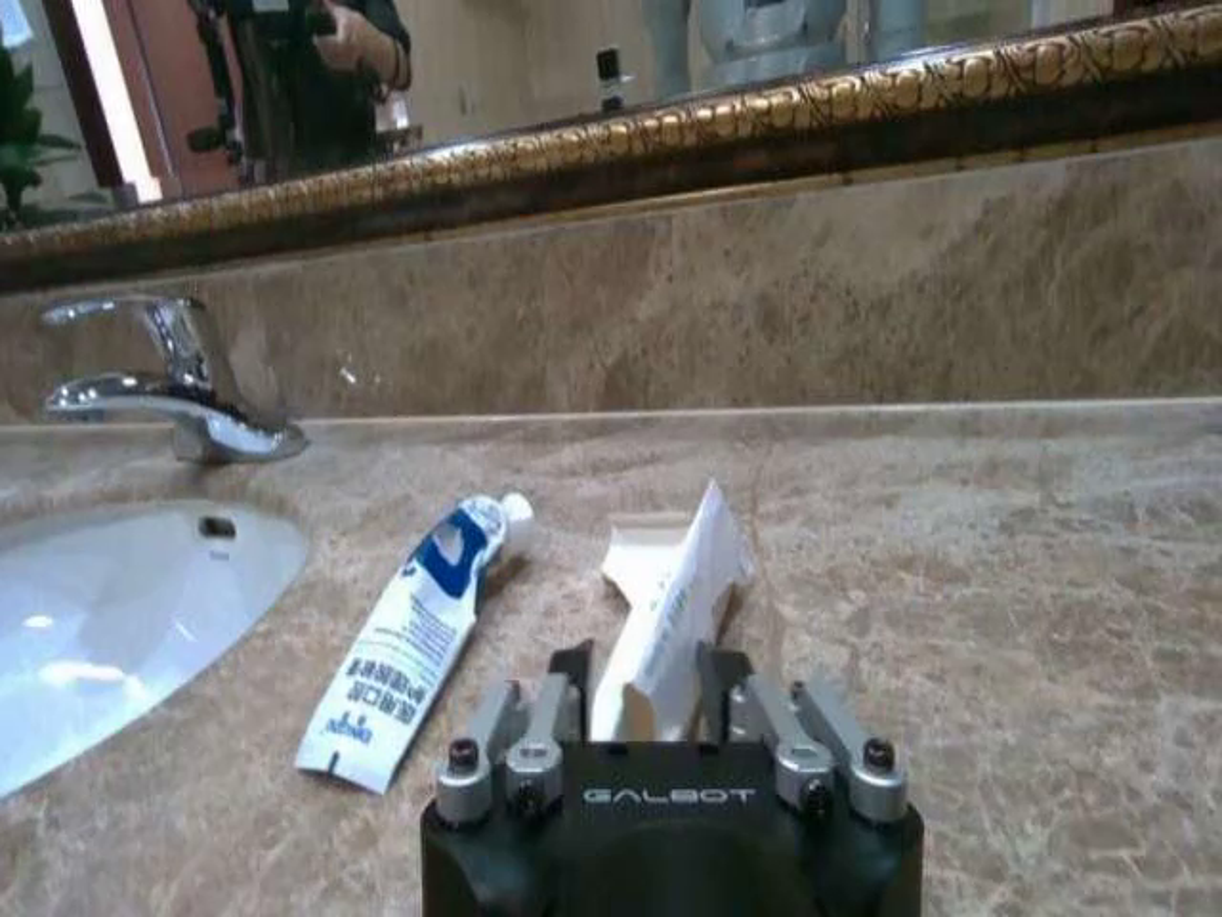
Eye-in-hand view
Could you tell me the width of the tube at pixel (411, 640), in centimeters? 4.2 centimeters
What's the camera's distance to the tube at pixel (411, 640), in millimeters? 278 millimeters
